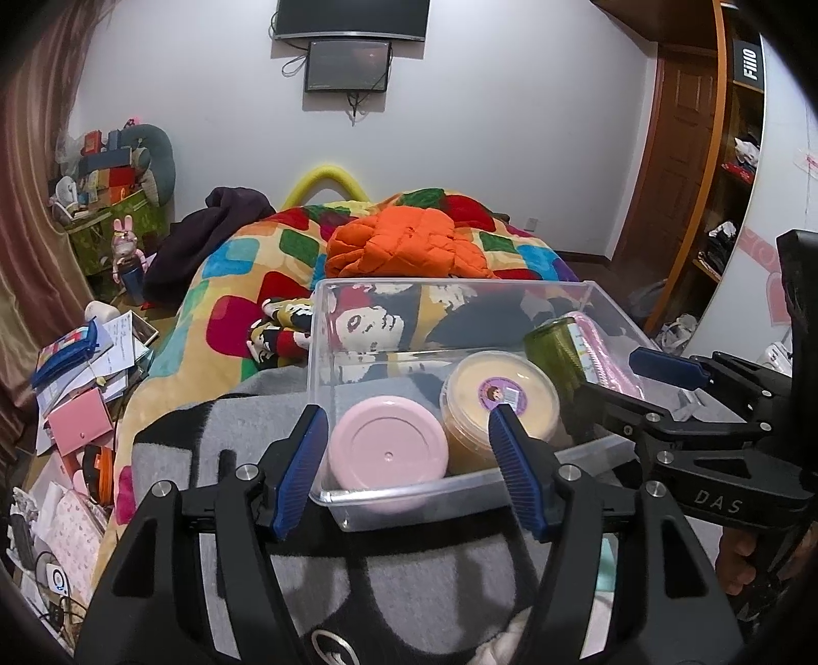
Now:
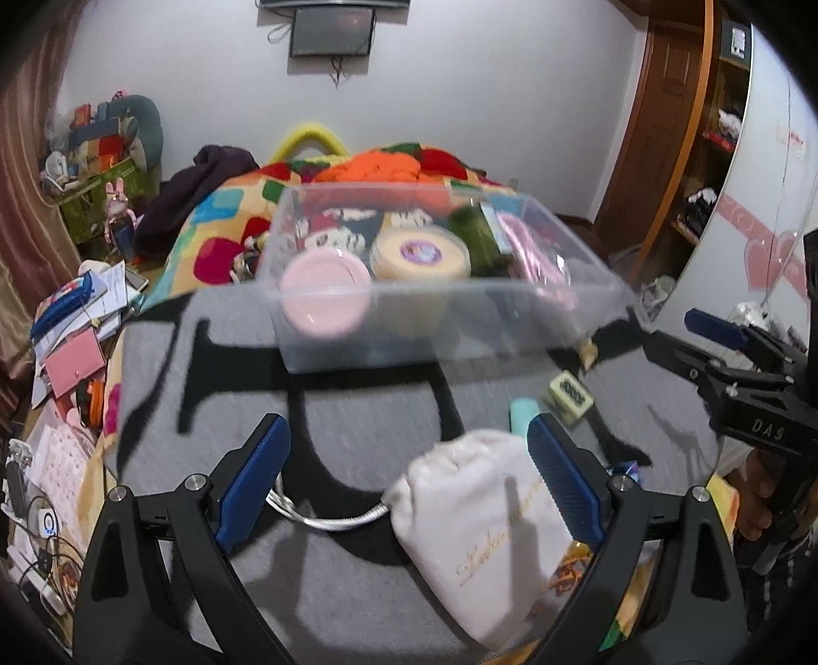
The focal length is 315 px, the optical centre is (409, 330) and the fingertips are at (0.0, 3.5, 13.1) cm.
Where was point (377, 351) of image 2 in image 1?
[446, 507]
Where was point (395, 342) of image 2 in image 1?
[470, 497]
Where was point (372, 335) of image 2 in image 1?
[444, 498]
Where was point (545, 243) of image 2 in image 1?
[613, 342]
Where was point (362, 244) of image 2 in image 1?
[400, 328]
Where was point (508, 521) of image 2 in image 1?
out of view
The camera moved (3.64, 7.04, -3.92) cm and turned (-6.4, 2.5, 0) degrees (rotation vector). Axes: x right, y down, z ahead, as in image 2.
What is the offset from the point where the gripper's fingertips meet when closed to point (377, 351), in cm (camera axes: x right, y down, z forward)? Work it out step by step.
Same point in image 1: (446, 507)
Lens distortion: too large to triangulate
Estimated depth: about 20.5 cm
Right of the camera = (x - centre x) * depth / focal length = (377 - 409) * 20.5 / 315 = -2.1 cm
Down from the camera = (y - centre y) * depth / focal length = (351 - 330) * 20.5 / 315 = 1.4 cm
From the fingertips = (right, down, depth) - fingertips = (-2.1, 1.4, 20.5) - (0.0, 3.5, 13.1) = (-2.1, -2.1, 7.4) cm
Would closing now pinch that exact spot? no
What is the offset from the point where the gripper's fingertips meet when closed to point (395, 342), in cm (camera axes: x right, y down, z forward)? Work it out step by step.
Same point in image 1: (470, 497)
Lens distortion: too large to triangulate
Estimated depth: about 20.2 cm
Right of the camera = (x - centre x) * depth / focal length = (395 - 409) * 20.2 / 315 = -0.9 cm
Down from the camera = (y - centre y) * depth / focal length = (342 - 330) * 20.2 / 315 = 0.8 cm
From the fingertips = (right, down, depth) - fingertips = (-0.9, 0.8, 20.2) - (0.0, 3.5, 13.1) = (-0.9, -2.7, 7.1) cm
Would closing now pinch that exact spot? no
